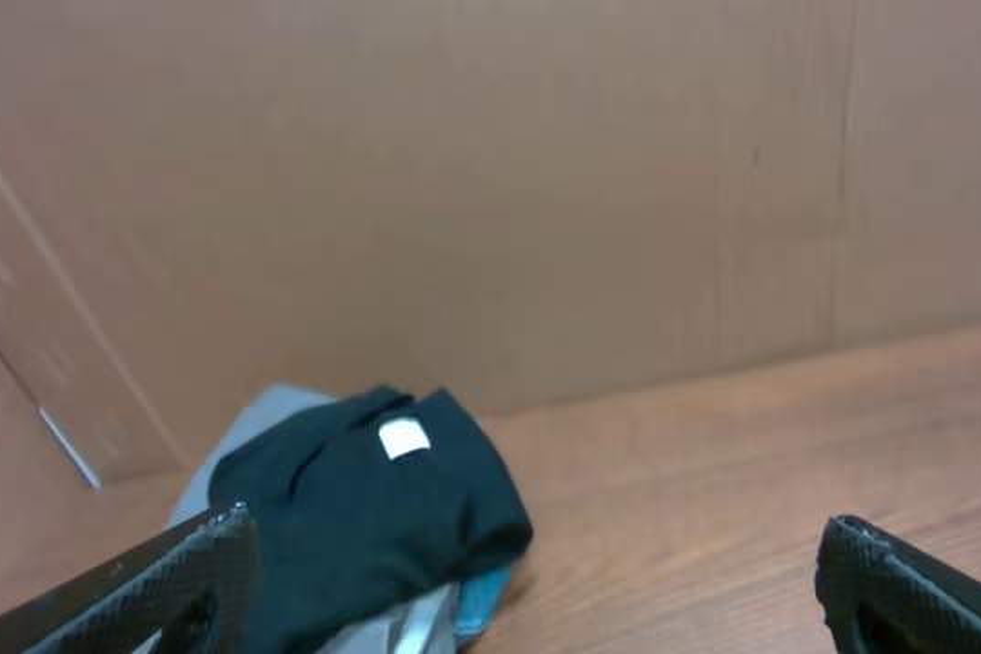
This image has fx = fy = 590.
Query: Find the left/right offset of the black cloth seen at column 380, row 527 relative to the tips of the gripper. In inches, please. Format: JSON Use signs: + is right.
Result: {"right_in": -4.2}
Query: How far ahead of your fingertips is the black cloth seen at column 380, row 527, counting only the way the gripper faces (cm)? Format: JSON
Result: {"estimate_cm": 22.5}
